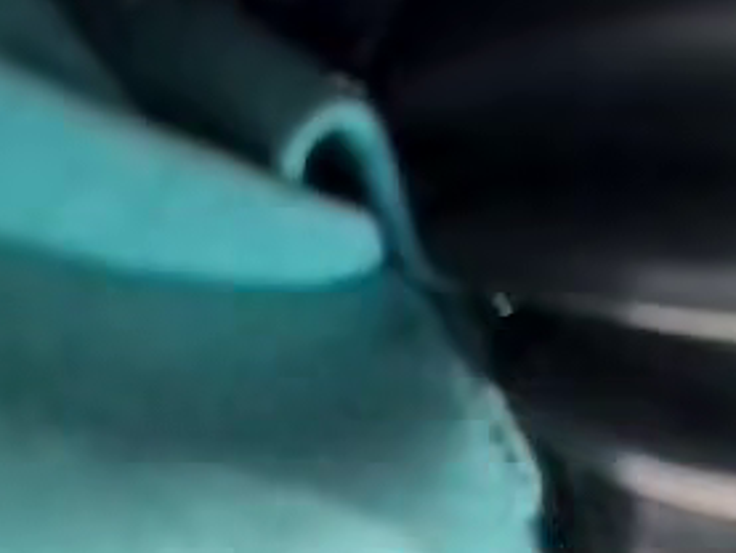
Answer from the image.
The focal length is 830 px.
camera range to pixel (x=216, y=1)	0.073 metres
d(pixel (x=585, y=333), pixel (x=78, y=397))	0.040 metres
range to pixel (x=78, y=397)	0.060 metres
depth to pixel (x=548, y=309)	0.071 metres
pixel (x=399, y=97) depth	0.069 metres
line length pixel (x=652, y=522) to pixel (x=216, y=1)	0.056 metres
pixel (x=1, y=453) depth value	0.055 metres
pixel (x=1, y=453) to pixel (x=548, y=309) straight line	0.044 metres
